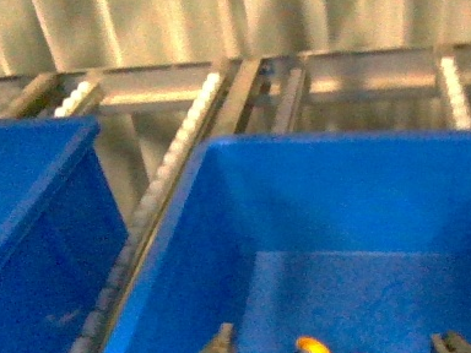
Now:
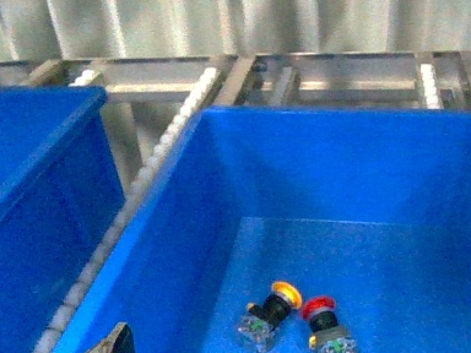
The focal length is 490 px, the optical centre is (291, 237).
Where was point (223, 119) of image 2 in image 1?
[232, 151]
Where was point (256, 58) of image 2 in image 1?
[262, 60]
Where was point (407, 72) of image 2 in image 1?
[427, 68]
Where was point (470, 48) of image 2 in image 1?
out of view
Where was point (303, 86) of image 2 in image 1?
[314, 88]
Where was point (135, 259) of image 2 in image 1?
[138, 344]
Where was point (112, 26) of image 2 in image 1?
[106, 32]
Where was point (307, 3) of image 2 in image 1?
out of view
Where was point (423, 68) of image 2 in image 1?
[444, 62]
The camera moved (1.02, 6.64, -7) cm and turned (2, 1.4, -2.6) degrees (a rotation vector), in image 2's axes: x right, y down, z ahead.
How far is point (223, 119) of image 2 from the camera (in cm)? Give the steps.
Same point in image 1: (232, 151)
Lens distortion: small
Corrected for the turn = (232, 151) rotated by (-2, -1.4, 2.6) degrees = (224, 165)
Shift in y = 165 - 119 = 46 px
Pixels from centre = 165 - 237 = -72 px
Depth = (focal length * move down - pixels from centre * move ahead) / shift = (490 * 6.64 - (-72) * (-7)) / 46 = (3253.6 - 504) / 46 = 2749.6 / 46 = 59.8 cm
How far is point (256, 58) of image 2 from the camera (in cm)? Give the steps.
Same point in image 1: (262, 60)
Lens distortion: small
Corrected for the turn = (262, 60) rotated by (-2, -1.4, 2.6) degrees = (258, 77)
Shift in y = 77 - 58 = 19 px
Pixels from centre = 77 - 237 = -160 px
Depth = (focal length * move down - pixels from centre * move ahead) / shift = (490 * 6.64 - (-160) * (-7)) / 19 = (3253.6 - 1120) / 19 = 2133.6 / 19 = 112.3 cm
